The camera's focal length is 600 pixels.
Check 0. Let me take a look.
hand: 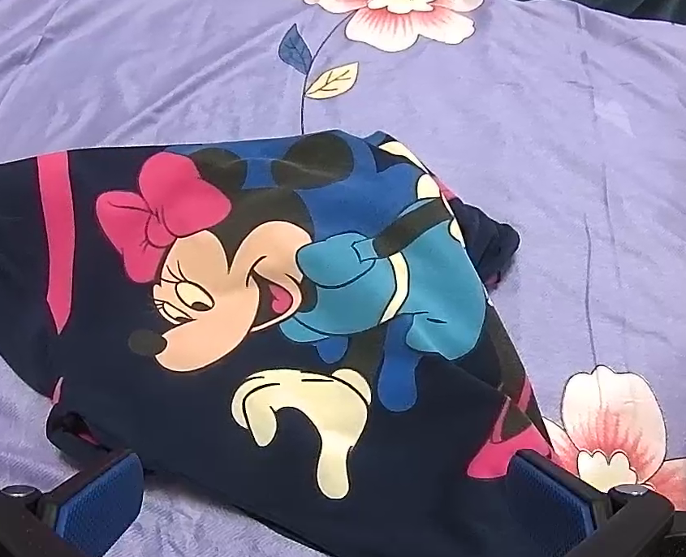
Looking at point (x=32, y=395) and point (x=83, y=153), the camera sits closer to point (x=32, y=395).
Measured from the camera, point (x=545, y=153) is 0.407 m away.
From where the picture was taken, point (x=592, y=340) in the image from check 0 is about 0.334 m away.
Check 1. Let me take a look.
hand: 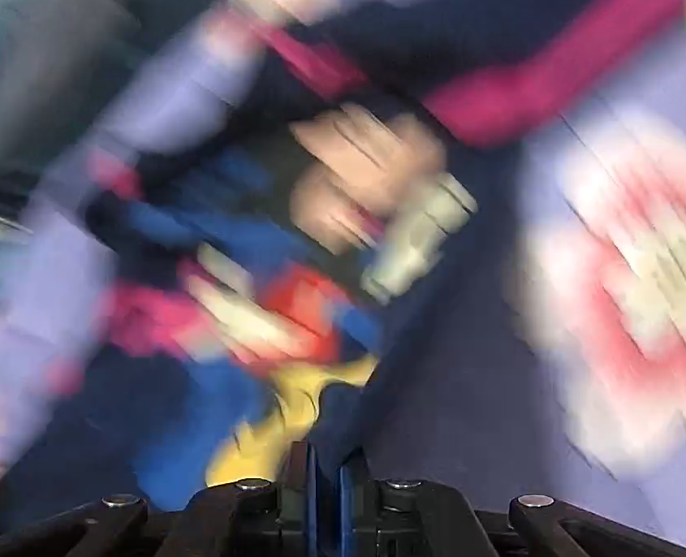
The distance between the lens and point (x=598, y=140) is 0.264 m.
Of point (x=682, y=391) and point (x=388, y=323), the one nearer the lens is point (x=682, y=391).
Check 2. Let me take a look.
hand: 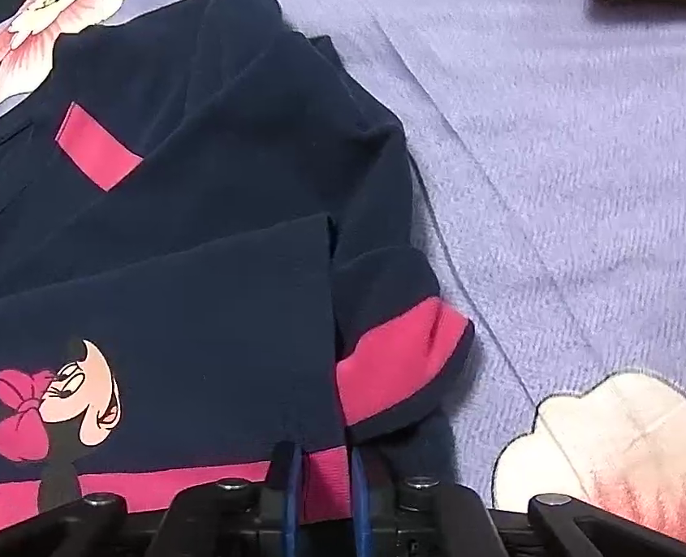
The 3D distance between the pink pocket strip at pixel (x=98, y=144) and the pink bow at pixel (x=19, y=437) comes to 0.127 m.
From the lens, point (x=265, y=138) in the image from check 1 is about 0.419 m away.
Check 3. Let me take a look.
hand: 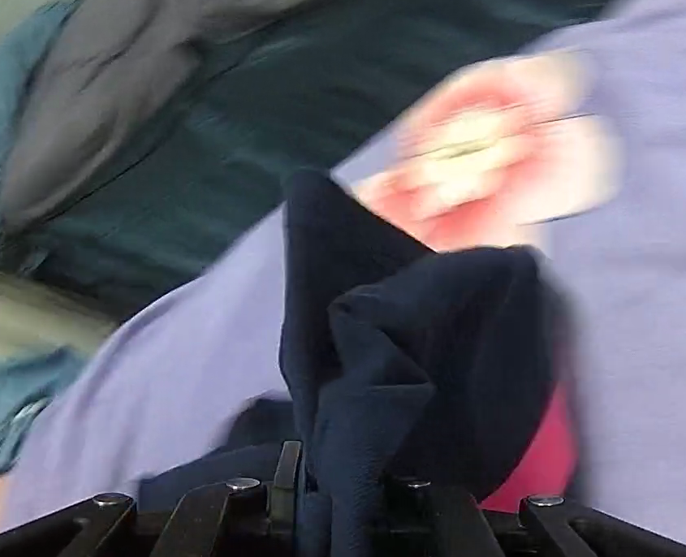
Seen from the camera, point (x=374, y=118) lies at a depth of 0.774 m.
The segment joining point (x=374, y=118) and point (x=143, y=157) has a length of 0.374 m.
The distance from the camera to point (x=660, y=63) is 0.227 m.
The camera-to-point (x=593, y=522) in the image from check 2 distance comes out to 0.081 m.
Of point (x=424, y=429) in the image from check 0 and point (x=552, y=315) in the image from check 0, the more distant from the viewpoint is point (x=552, y=315) in the image from check 0.
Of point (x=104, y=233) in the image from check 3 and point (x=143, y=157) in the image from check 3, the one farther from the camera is point (x=104, y=233) in the image from check 3.
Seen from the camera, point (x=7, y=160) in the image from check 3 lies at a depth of 1.196 m.
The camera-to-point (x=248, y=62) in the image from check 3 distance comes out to 0.694 m.
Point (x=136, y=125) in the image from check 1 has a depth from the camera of 0.595 m.
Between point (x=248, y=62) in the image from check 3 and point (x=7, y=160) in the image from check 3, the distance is 0.810 m.
